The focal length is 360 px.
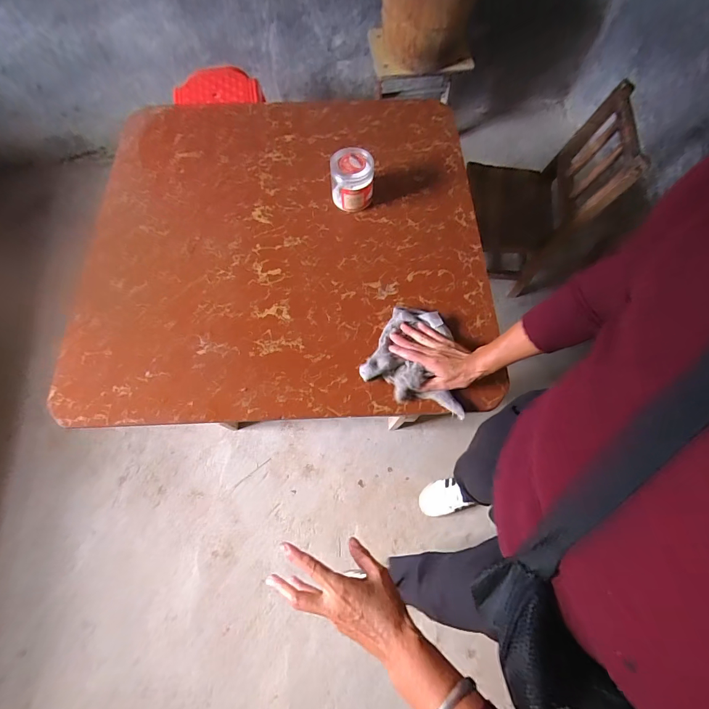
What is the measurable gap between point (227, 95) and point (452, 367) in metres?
1.136

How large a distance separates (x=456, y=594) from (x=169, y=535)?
88.8 centimetres

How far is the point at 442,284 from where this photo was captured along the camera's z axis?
2.341 ft

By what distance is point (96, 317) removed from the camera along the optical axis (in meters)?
0.693

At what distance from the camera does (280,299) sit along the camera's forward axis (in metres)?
0.703

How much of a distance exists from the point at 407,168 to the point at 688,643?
0.855m

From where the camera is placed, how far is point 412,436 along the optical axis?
1204mm

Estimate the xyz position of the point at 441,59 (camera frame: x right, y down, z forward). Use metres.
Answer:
(0.295, -1.005, 1.240)

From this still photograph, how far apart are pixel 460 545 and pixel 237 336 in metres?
0.909

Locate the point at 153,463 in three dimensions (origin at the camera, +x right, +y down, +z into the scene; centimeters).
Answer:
(-65.7, 35.7, 118.8)

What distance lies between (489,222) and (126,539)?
1504 mm

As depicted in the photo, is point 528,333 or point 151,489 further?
point 151,489

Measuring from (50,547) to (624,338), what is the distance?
1567mm

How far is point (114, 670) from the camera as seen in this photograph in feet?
3.237

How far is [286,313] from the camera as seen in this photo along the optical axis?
68.4cm

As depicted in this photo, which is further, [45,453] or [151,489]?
[45,453]

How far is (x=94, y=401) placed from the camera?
0.622m

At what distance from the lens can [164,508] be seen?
1131 mm

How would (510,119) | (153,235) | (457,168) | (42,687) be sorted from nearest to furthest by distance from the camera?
1. (153,235)
2. (457,168)
3. (42,687)
4. (510,119)

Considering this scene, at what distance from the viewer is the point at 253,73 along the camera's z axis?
138.7cm

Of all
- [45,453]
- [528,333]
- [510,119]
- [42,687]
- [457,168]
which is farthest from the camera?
[510,119]

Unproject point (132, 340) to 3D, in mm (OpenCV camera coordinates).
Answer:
(-409, -26, 670)
